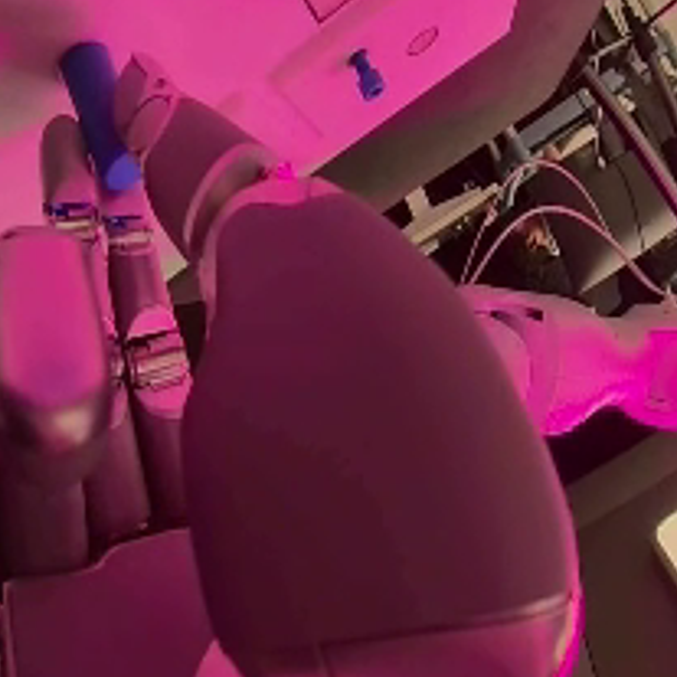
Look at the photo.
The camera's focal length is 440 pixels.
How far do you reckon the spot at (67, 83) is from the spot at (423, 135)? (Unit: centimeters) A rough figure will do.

41

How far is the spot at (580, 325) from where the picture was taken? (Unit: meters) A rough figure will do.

0.41

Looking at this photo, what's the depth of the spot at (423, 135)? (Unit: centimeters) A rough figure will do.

46

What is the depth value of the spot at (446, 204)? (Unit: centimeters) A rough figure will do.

164

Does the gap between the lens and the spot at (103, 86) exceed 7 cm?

Yes.

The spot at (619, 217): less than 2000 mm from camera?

Yes.

